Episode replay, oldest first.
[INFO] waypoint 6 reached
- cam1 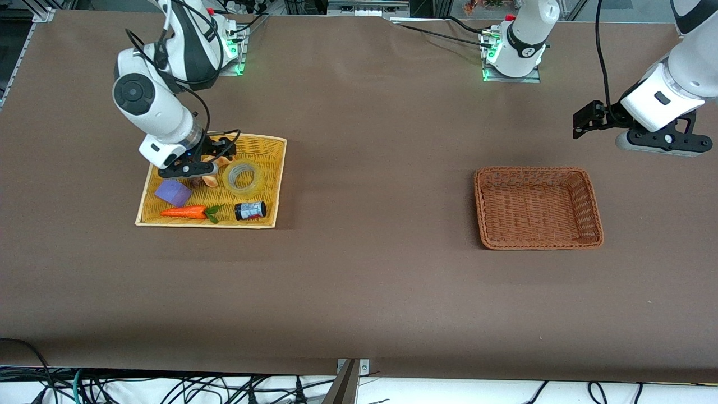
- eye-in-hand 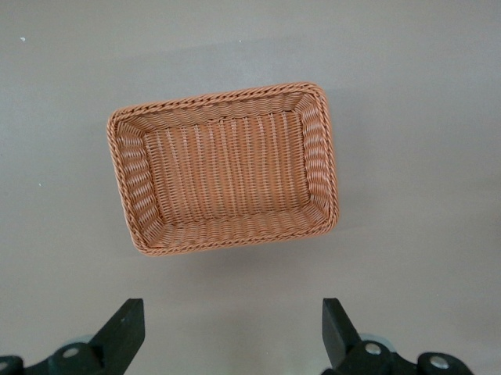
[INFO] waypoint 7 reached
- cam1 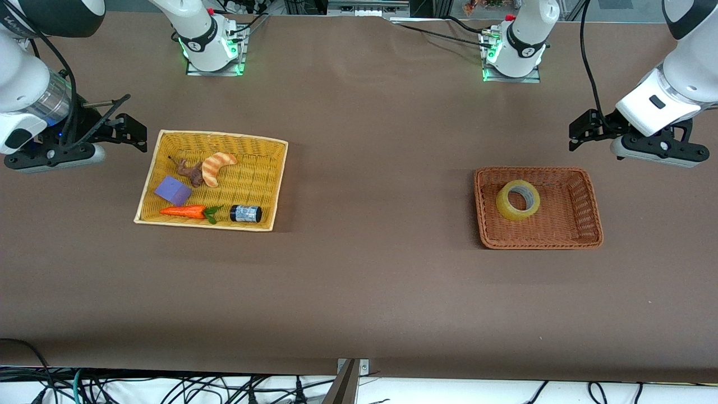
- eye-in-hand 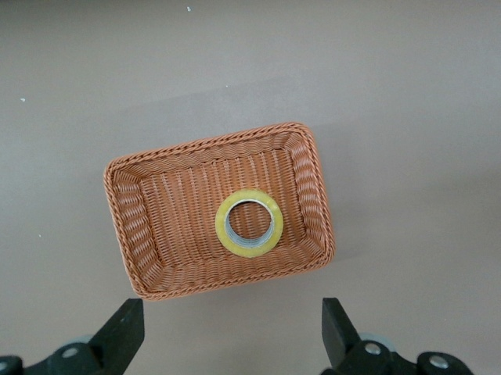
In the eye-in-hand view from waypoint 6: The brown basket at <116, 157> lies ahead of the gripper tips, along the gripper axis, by 31.3 centimeters.
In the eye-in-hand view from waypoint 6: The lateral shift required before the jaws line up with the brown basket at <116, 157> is 20.3 centimeters to the left.
